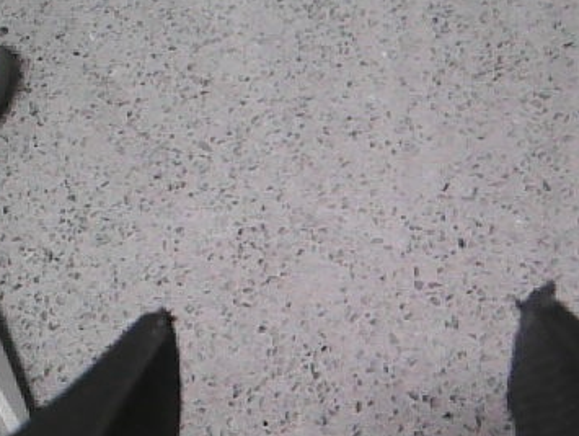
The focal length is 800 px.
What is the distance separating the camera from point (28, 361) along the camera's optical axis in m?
0.265

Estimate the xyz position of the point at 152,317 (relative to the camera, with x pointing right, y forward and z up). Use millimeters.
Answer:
(-19, 113, -13)

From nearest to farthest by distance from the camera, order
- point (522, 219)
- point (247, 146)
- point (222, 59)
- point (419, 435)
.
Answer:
point (419, 435), point (522, 219), point (247, 146), point (222, 59)

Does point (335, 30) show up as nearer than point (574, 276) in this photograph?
No

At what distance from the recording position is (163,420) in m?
0.106

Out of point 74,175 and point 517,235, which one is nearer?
point 517,235

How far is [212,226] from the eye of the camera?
0.272m

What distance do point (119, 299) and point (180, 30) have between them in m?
0.116

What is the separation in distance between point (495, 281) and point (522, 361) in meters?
0.129

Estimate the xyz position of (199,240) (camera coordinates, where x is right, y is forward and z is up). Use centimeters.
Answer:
(-3.0, 27.0, -0.7)

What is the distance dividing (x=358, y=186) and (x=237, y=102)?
0.202ft

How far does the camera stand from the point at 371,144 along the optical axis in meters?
0.272

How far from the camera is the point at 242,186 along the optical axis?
10.89 inches

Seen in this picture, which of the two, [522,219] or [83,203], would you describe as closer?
[522,219]

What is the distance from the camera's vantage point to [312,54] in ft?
0.978

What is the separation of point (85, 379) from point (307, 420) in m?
0.144

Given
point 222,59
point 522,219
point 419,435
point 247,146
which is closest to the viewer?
point 419,435

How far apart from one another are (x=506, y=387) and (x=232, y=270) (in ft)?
0.304

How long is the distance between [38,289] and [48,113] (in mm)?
76

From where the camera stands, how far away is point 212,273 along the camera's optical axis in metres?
0.263

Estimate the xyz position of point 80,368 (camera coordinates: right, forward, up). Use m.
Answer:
(-0.064, 0.259, -0.046)

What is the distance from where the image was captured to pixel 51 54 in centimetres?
33.2

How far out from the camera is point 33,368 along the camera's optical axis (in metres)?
0.263
